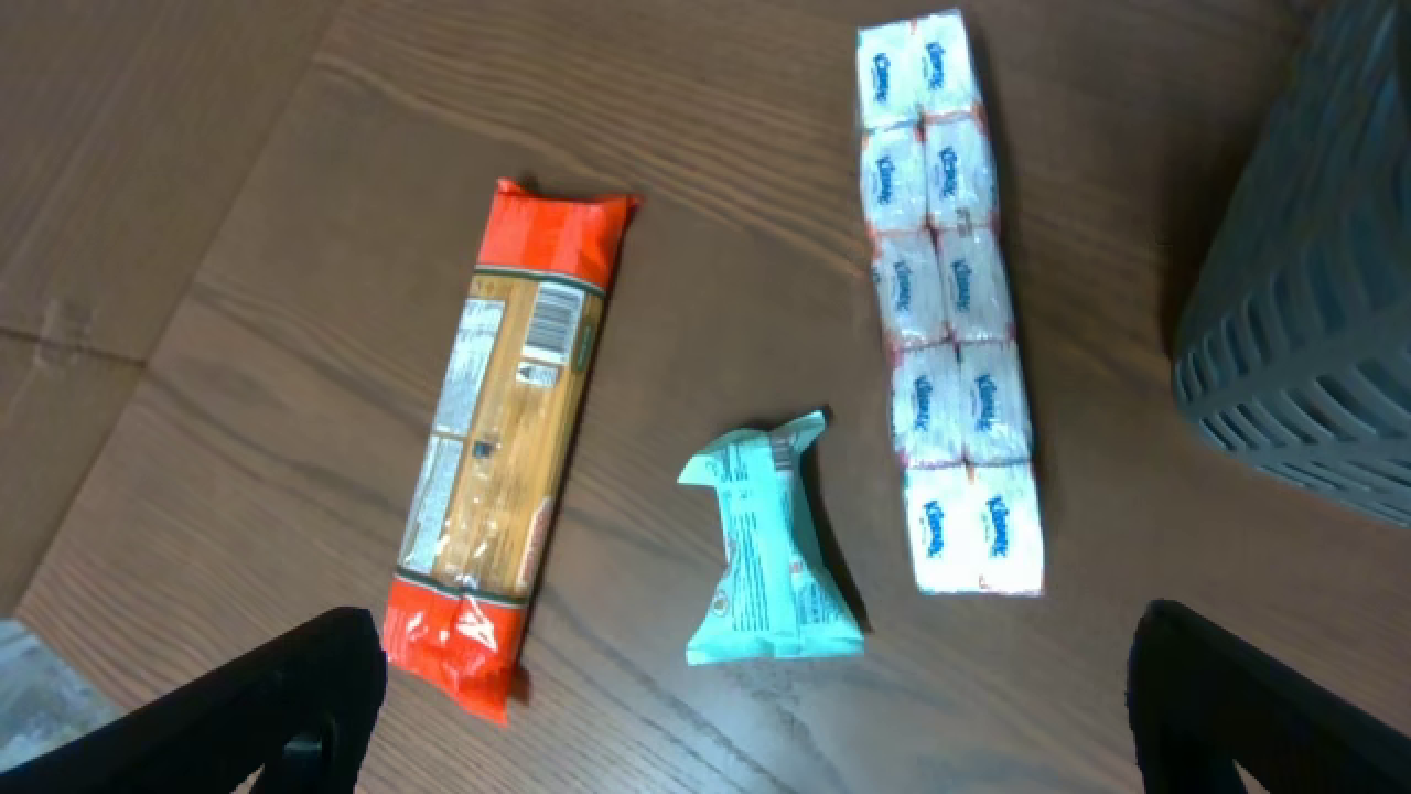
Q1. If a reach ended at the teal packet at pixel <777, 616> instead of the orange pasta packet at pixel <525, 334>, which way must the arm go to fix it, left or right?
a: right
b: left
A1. b

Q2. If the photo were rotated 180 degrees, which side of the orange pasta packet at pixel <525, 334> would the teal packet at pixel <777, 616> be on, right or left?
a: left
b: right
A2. a

